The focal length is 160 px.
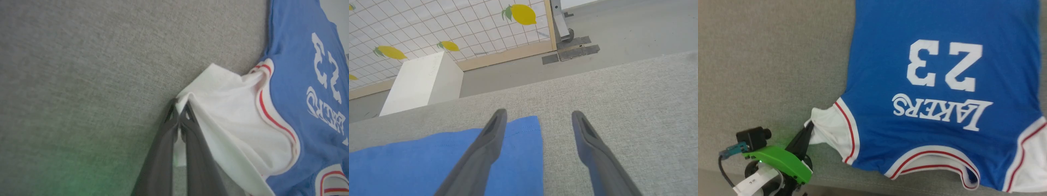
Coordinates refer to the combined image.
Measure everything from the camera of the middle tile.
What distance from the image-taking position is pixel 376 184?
21.0cm

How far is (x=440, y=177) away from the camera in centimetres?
19.1

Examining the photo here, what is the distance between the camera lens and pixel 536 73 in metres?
0.703

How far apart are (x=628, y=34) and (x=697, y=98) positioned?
2.088 feet

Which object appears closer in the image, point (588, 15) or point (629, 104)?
point (629, 104)

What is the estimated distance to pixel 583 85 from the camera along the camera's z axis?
0.704 ft

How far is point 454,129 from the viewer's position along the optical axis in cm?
22.9

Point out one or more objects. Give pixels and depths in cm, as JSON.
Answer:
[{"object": "lemon-print grid panel", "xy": [418, 20], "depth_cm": 59.9}, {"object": "white box", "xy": [422, 82], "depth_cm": 64.9}]

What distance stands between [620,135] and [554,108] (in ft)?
0.253

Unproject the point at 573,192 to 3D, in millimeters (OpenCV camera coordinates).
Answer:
(46, 86, 146)

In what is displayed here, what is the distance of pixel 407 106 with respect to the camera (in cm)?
60.2

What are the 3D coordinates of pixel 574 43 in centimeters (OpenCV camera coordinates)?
(22.9, -24.4, 72.5)

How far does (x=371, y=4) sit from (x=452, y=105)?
1.903ft

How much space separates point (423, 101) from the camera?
0.590 metres

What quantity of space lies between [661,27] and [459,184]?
2.953ft

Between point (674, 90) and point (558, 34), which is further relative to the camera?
point (558, 34)

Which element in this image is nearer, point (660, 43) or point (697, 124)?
point (697, 124)

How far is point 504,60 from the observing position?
783 millimetres
